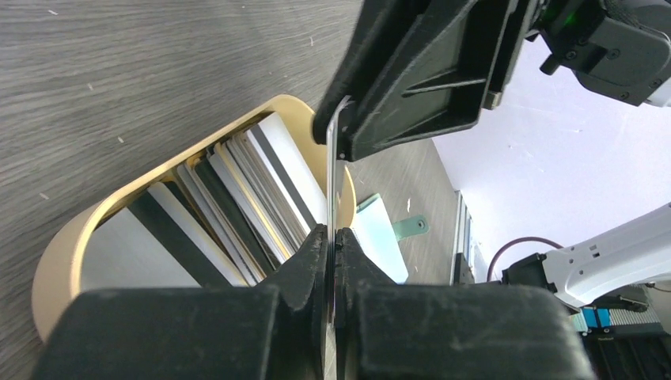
- how far away is point 149,261 from the camera in this shot
Answer in a sentence.
- Its depth is about 14.7 cm.
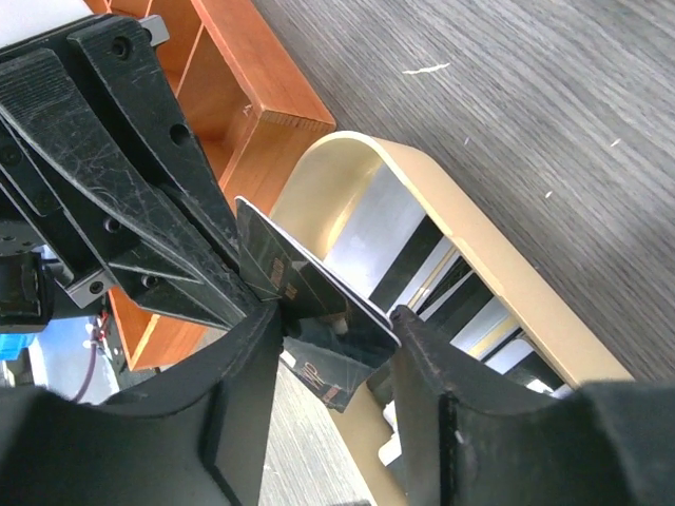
- how far away is point 608,345 from the camera in this shot
Answer in a sentence.
- Its depth is about 15.5 cm.
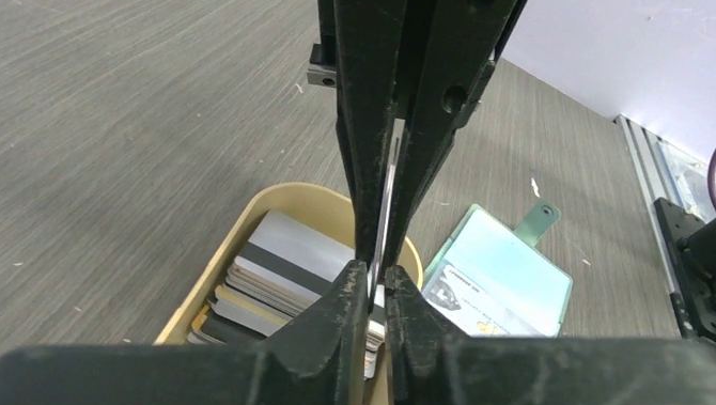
- how far away is point 223,139 from the camera in this shot
Answer in a sentence.
- Its depth is about 33.2 cm.
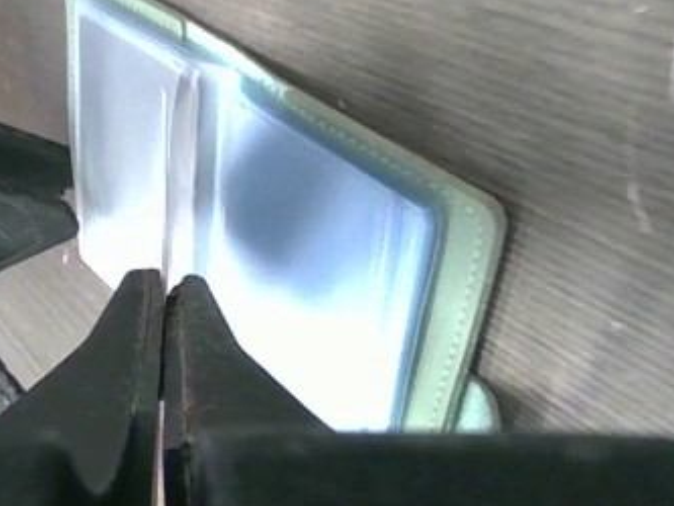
- how far away is point 201,365 from the camera in this shot
Answer in a sentence.
- Its depth is about 9.9 cm.
